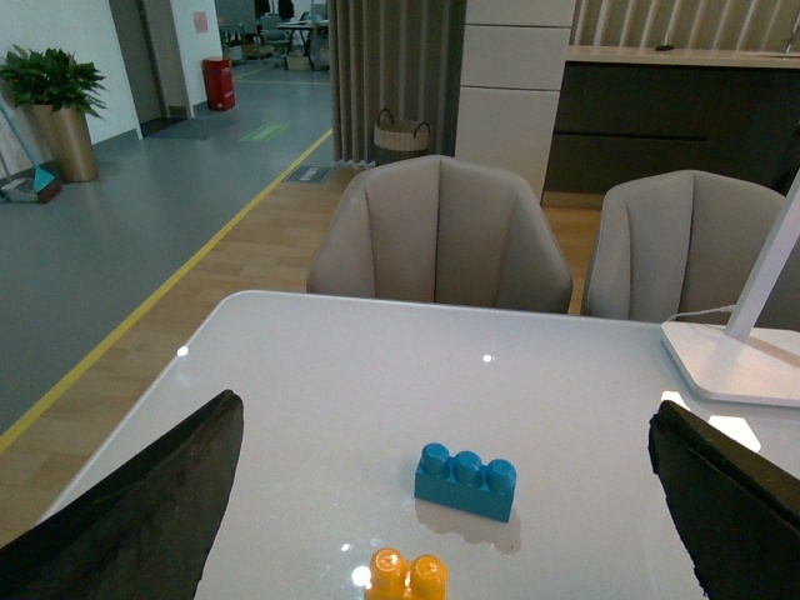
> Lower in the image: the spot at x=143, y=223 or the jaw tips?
The jaw tips are lower in the image.
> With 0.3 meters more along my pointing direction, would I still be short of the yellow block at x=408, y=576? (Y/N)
N.
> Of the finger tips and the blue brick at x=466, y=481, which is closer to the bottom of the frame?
The blue brick at x=466, y=481 is closer to the bottom edge than the finger tips.
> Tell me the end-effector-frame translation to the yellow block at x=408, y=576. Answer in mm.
Left 1 millimeter, then down 301 millimeters, then forward 149 millimeters.
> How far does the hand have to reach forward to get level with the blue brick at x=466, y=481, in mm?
241 millimeters.
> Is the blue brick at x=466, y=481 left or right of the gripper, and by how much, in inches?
Right 2.2 inches.
